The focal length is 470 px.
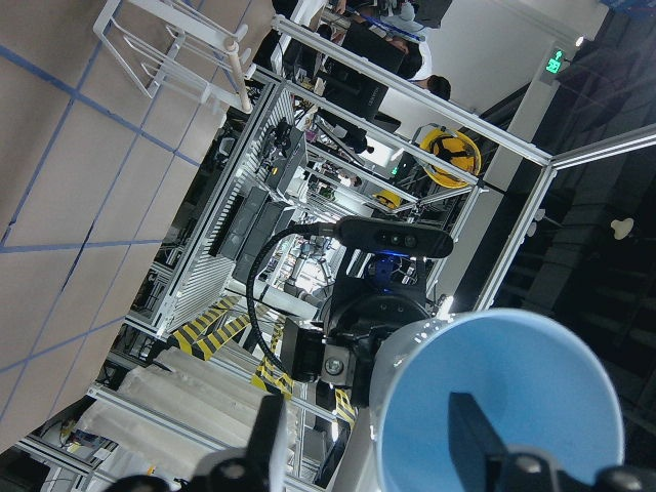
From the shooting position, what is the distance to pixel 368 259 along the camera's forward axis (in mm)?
343

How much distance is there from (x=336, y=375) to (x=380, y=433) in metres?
0.066

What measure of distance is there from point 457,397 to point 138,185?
0.932m

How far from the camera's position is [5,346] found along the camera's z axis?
0.789m

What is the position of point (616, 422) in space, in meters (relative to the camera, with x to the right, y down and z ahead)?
(0.127, 0.079, 0.210)

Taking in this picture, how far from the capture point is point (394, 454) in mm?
225

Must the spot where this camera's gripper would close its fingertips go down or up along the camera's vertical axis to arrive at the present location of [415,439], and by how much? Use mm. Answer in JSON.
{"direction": "down", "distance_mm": 36}

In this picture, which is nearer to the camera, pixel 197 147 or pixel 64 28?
pixel 64 28

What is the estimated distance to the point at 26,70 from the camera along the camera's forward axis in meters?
0.569

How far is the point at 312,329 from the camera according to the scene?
303 mm

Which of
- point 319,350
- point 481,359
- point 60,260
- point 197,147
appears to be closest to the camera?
point 481,359

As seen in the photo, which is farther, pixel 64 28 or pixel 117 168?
pixel 117 168

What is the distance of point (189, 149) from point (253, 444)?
1.083 m

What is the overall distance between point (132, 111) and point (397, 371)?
31.69 inches

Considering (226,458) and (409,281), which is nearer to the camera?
(226,458)

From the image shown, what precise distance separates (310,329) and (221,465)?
17.2 centimetres

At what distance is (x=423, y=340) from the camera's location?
0.214 m

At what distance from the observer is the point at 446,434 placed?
228 mm

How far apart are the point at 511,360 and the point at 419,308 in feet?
0.342

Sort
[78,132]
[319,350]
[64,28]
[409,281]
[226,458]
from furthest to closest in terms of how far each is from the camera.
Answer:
[78,132]
[64,28]
[409,281]
[319,350]
[226,458]

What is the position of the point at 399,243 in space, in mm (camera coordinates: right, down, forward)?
(47, -1, 336)

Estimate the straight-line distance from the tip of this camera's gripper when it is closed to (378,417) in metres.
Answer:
0.054

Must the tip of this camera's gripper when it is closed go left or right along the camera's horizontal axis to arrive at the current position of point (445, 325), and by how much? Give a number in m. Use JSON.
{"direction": "right", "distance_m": 0.038}

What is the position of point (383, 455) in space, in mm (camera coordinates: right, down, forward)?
(24, 100, 225)

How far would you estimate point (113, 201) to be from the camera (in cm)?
92.1

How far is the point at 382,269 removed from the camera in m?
0.337

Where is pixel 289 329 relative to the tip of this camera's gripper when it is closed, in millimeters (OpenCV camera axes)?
(-40, -3, 154)
